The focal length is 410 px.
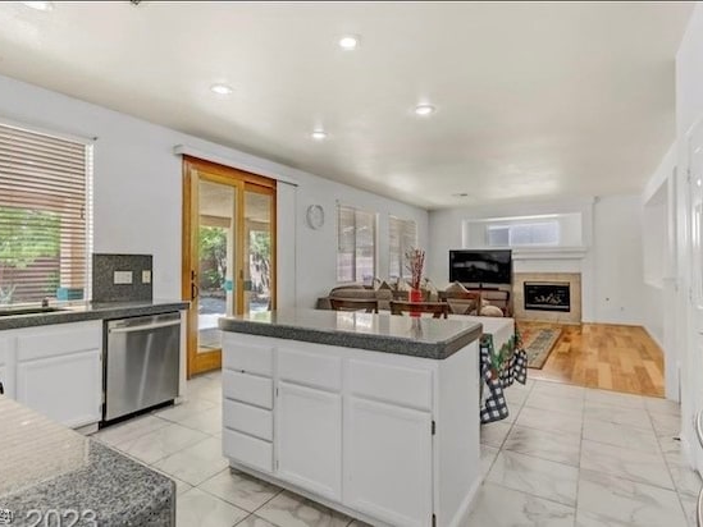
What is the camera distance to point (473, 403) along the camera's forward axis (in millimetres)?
1977

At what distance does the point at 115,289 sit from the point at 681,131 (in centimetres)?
429

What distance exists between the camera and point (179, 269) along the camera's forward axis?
3.99 meters

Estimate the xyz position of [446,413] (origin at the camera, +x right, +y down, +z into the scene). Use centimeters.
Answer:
(39, 61, 167)

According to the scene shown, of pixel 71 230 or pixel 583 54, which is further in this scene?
pixel 71 230

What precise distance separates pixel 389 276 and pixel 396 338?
6199 mm

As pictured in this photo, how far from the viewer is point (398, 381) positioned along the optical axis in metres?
1.67

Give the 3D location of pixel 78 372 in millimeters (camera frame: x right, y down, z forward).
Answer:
(-1815, 729, 2733)

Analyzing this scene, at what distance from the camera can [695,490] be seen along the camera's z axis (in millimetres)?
2109

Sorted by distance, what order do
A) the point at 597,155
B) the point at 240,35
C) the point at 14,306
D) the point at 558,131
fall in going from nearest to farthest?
the point at 240,35, the point at 14,306, the point at 558,131, the point at 597,155

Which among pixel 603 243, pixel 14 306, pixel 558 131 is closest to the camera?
pixel 14 306

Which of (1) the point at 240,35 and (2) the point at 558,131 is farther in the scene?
(2) the point at 558,131

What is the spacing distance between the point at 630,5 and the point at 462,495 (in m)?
2.54

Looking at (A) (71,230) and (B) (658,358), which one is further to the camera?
(B) (658,358)

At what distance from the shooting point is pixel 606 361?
195 inches

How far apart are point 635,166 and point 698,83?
3.72 m

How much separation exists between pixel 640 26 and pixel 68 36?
126 inches

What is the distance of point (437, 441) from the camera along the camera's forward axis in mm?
1599

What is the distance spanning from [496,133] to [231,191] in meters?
2.87

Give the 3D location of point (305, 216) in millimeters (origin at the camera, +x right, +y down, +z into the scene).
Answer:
(-640, -648, 5677)

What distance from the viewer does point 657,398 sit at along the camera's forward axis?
11.7 ft

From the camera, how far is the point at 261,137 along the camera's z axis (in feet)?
13.7

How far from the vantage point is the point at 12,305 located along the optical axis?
293cm
